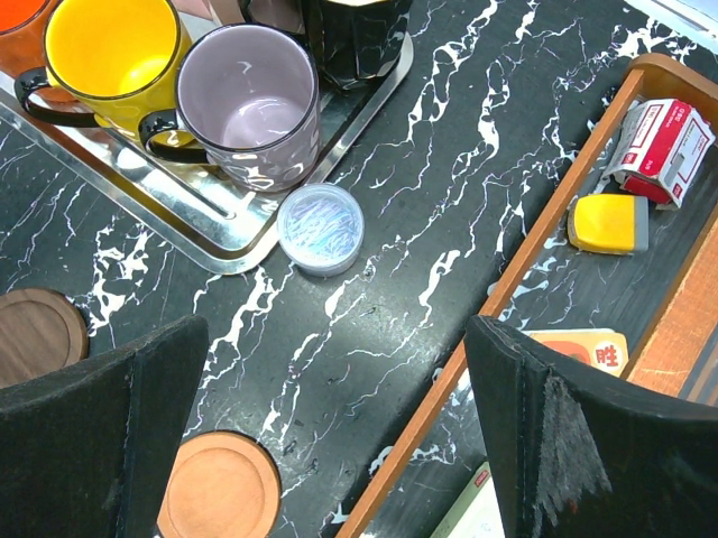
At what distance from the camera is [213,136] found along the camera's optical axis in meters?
0.330

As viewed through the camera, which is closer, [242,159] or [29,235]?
[242,159]

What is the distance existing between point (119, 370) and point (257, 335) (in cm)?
24.9

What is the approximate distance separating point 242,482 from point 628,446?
0.308 meters

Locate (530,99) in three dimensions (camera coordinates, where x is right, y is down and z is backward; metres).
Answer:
(0.144, -0.147, -0.371)

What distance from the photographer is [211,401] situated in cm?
33.1

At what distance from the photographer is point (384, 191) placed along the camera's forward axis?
0.357 metres

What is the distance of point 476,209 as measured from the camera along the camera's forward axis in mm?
356

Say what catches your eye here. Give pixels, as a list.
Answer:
- small clear lidded jar (320, 228)

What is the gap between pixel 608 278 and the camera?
34.6cm

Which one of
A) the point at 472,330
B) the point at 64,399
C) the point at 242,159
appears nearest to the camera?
the point at 64,399

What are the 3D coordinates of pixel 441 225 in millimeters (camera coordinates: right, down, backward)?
(65, -38, -354)

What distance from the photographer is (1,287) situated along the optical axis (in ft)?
1.119

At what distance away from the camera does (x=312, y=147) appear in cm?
31.5

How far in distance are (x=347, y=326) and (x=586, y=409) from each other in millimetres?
270

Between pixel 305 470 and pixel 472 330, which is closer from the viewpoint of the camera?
pixel 472 330

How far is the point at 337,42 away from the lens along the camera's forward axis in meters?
0.292

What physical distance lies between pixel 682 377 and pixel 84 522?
373mm
